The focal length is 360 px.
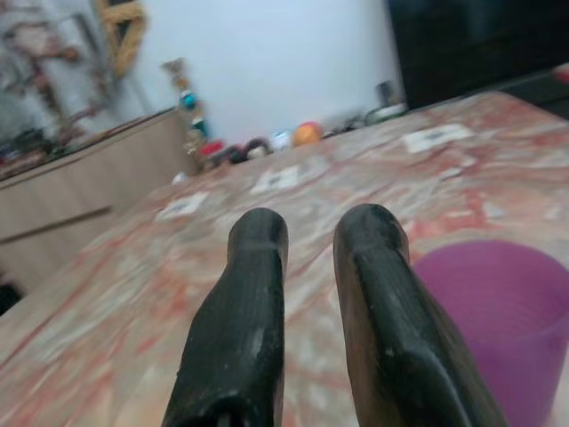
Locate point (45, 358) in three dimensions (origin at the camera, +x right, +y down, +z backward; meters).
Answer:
(-0.246, 0.147, -0.363)

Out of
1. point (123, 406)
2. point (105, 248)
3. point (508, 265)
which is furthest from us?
point (105, 248)

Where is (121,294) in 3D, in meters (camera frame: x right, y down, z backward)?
(-0.199, 0.097, -0.428)

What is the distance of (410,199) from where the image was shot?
15.20 inches

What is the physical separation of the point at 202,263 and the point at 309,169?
0.849 feet

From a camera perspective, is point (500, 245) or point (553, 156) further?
point (553, 156)

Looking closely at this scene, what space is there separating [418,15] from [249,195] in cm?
63.8

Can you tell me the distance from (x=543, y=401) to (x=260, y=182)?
0.520 metres

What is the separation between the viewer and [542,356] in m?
0.131

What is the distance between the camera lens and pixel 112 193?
2.900ft

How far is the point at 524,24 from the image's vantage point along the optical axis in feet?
2.720

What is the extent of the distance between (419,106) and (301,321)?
83.1 centimetres

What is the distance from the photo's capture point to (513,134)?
45.5 centimetres

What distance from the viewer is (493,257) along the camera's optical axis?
16.5 centimetres

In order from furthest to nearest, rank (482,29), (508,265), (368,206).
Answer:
1. (482,29)
2. (508,265)
3. (368,206)

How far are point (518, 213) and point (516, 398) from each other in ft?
0.671

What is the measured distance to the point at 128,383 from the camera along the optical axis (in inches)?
11.16

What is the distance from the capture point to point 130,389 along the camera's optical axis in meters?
0.277

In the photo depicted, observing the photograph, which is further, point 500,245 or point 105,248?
point 105,248

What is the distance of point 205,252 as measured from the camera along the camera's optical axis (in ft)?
1.474

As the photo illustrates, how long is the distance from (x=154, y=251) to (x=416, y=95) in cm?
76.4

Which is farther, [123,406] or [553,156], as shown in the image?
[553,156]

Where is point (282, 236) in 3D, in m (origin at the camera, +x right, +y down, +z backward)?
(-0.001, 0.006, -0.097)
